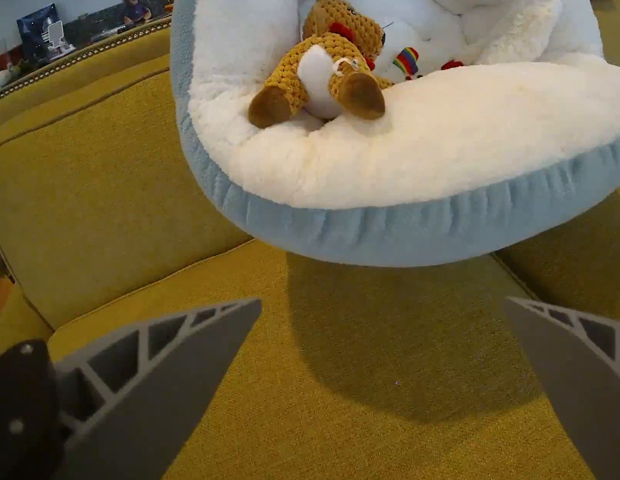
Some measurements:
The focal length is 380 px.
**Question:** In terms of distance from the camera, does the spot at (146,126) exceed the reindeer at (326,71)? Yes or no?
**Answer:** Yes.

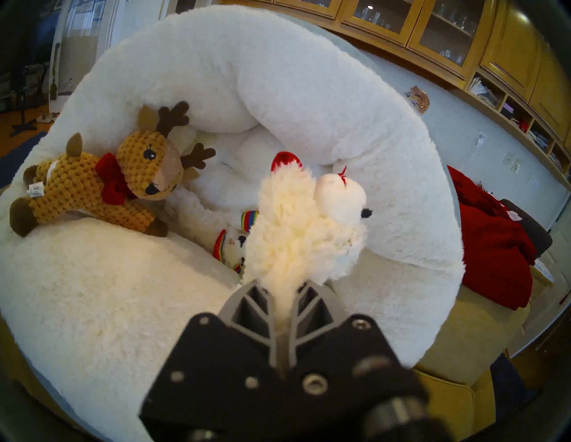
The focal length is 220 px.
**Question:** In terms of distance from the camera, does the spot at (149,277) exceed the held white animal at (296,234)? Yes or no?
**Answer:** Yes.

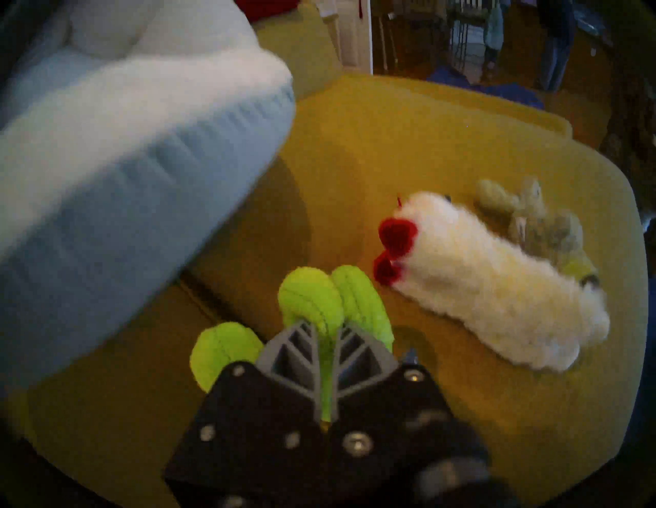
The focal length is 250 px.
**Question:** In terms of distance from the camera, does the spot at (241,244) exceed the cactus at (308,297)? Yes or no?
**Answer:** Yes.

